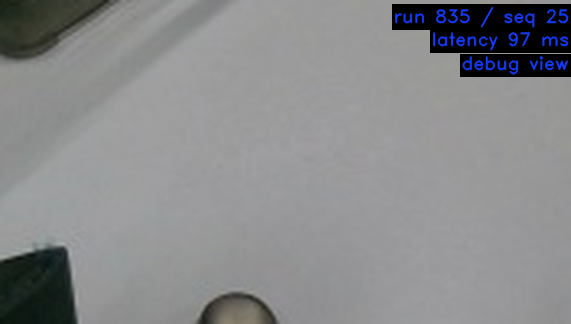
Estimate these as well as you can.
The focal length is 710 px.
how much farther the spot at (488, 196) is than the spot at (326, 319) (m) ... 0.027
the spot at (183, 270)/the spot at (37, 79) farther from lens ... spot at (37, 79)
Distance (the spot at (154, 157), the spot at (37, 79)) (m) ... 0.050
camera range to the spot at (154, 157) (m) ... 0.201
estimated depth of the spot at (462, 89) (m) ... 0.223
